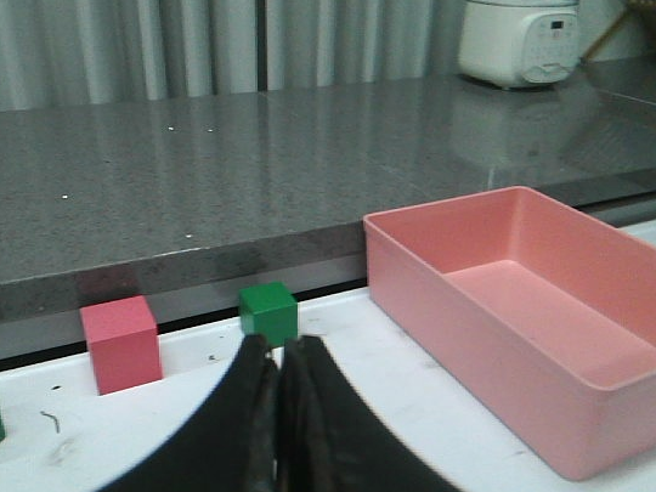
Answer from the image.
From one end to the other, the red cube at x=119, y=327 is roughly 8.1 cm.
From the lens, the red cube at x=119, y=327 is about 54.1 cm away.
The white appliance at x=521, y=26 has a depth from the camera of 118.3 cm.
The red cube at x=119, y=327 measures 5.8 cm across.
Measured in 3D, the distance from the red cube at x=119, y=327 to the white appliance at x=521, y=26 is 102.0 cm.
